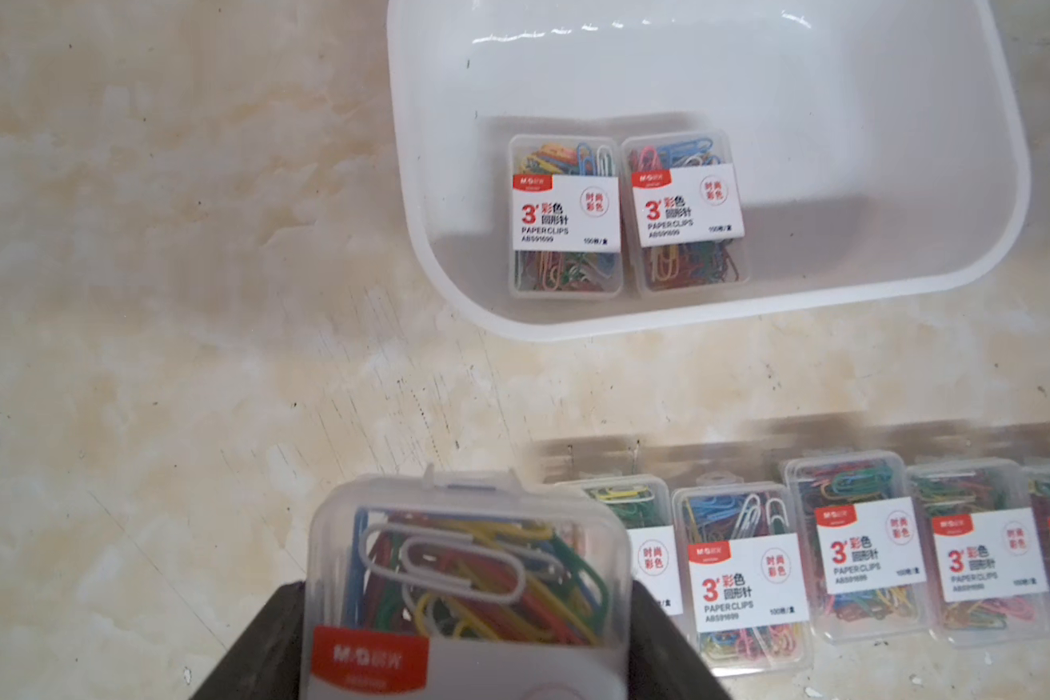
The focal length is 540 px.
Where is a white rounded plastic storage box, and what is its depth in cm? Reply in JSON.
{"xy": [779, 15], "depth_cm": 27.4}
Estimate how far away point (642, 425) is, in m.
0.249
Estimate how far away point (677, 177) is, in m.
0.237
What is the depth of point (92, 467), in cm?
23.6
